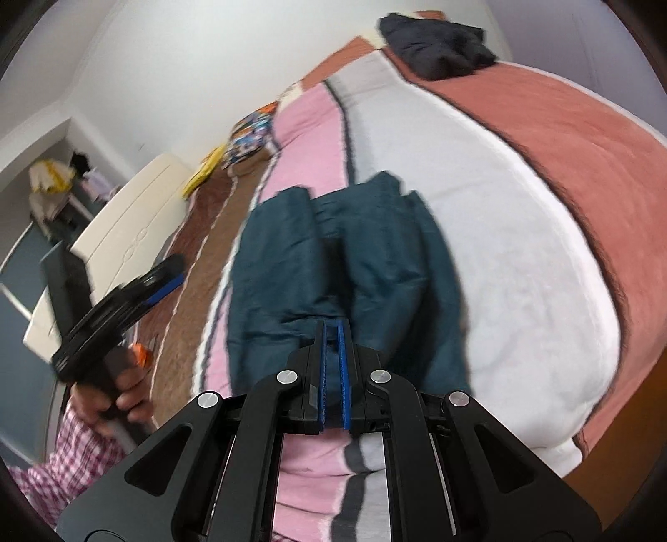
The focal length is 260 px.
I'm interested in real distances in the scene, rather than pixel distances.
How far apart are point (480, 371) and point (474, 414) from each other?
151 millimetres

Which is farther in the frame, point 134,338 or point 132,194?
point 132,194

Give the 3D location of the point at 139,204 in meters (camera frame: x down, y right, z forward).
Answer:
(-0.407, -1.222, 1.239)

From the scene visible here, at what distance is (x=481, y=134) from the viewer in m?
0.363

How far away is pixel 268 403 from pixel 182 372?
0.579 m

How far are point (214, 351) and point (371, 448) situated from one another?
383 mm

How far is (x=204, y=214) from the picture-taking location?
4.042 ft

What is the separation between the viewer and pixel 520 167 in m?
0.271

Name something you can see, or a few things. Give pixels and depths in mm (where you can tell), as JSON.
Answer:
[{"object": "white headboard", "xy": [125, 225], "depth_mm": 1117}, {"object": "jacket", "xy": [375, 259]}]

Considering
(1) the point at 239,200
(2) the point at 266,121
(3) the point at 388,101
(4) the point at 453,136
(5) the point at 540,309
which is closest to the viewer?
(5) the point at 540,309

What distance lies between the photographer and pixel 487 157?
12.91 inches

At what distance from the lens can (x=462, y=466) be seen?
0.051 m

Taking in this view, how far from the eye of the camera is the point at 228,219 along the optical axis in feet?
2.987

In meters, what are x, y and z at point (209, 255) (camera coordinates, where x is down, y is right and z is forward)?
(-0.044, -0.422, 0.800)

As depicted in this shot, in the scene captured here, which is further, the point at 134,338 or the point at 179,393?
the point at 134,338

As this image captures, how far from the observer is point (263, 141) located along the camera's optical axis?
1.162 meters

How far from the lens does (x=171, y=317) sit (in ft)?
2.336

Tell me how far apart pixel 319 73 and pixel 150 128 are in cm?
134.7
